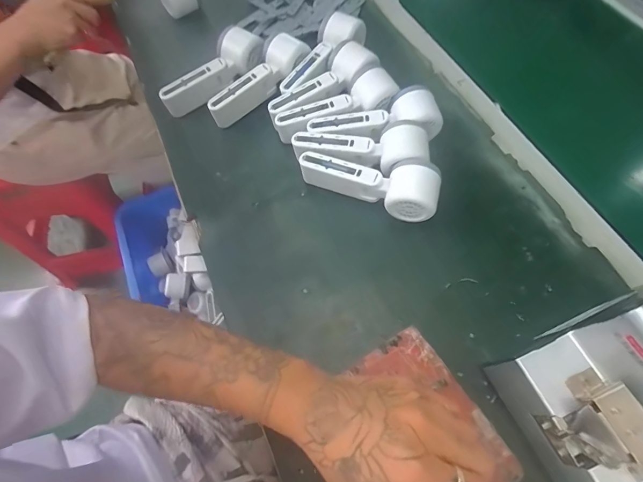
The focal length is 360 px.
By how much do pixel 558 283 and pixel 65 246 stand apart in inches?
57.98

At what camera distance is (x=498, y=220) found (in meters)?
0.428

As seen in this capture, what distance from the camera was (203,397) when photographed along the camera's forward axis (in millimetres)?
294

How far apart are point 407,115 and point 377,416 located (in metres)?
0.341

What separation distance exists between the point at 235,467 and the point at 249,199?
0.346 metres

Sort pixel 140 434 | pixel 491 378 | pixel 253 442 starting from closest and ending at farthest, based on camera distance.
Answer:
pixel 491 378, pixel 140 434, pixel 253 442

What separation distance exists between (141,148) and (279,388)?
2.562 feet

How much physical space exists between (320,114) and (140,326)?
1.037ft

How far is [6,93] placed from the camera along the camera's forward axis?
0.623m

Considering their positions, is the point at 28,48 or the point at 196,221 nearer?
the point at 196,221

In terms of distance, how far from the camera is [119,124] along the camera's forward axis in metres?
0.817

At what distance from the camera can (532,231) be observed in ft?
1.363

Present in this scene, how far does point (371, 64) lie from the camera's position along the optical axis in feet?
1.570

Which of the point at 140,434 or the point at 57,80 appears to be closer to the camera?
the point at 140,434

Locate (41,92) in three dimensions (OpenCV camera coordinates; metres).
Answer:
(-0.520, -0.275, 0.664)

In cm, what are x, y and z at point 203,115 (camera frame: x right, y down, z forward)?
(-17.3, -18.3, 52.4)

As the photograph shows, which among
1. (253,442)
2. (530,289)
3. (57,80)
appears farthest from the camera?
(57,80)

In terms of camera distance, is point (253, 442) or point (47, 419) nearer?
point (47, 419)

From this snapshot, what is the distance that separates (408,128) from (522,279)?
0.216 m

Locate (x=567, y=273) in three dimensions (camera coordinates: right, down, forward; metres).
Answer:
(0.268, 0.035, 0.392)

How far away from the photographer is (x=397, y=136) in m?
0.425

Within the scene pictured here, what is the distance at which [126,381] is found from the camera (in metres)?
0.303

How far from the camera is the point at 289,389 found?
280 millimetres
